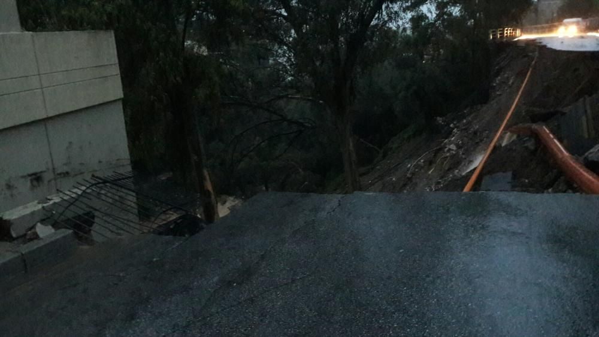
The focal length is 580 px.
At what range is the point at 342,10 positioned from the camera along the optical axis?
622 inches

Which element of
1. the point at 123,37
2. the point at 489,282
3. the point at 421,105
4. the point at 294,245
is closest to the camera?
the point at 489,282

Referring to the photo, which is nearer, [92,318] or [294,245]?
[92,318]

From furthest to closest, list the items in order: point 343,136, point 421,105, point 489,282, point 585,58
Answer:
point 421,105, point 343,136, point 585,58, point 489,282

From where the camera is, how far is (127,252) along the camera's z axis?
15.4 feet

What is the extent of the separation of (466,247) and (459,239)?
174 mm

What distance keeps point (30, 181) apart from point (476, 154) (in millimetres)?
10681

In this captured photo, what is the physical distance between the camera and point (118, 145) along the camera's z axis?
721 cm

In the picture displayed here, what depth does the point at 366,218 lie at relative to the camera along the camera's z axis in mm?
4703

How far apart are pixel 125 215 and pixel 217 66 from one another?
7.23 metres

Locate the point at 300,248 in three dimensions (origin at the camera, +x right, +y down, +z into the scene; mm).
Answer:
(11, 575, 4203)

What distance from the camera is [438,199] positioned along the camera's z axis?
5023 mm

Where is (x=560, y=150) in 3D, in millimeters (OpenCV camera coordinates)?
(3404, -234, 7598)

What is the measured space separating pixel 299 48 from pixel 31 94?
36.6 ft

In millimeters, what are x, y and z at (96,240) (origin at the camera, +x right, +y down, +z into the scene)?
(-1980, 708, 5688)

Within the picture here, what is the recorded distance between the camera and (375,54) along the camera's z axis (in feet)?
59.0

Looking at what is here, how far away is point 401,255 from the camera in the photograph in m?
3.88

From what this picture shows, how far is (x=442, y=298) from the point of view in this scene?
10.6ft

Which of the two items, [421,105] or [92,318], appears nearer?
[92,318]

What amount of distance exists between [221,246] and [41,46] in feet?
10.5

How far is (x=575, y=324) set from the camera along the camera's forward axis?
285 cm

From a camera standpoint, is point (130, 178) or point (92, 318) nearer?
point (92, 318)

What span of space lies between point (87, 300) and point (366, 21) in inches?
558
